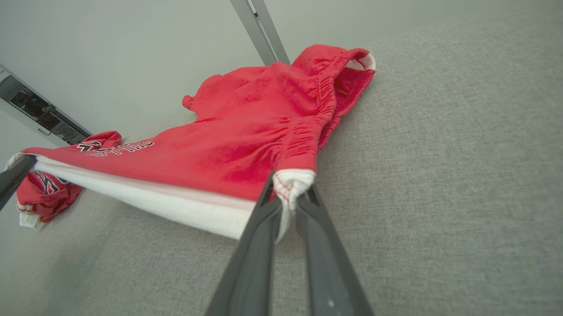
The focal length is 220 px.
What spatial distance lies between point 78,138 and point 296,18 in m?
1.134

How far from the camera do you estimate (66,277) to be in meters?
0.248

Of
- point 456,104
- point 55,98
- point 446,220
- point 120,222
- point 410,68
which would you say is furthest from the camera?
point 55,98

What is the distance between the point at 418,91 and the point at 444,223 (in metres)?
0.122

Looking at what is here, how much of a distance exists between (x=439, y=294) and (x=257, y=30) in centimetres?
66.0

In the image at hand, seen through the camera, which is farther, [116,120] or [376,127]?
[116,120]

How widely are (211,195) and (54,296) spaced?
0.906ft

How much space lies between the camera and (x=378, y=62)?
0.251 m

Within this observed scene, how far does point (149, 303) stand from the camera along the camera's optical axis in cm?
17.3

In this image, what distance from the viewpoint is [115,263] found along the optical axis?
0.220 metres

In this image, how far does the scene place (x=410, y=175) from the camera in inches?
5.73

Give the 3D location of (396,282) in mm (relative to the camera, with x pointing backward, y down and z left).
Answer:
(-114, 67, -62)

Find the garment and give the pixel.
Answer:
(282, 109)

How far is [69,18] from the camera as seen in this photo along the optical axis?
0.624 metres

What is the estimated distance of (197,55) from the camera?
672 mm

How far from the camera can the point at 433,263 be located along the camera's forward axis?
0.368 feet

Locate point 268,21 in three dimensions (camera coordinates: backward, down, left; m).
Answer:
(-0.574, -0.362, 0.032)

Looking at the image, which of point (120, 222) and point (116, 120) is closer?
point (120, 222)
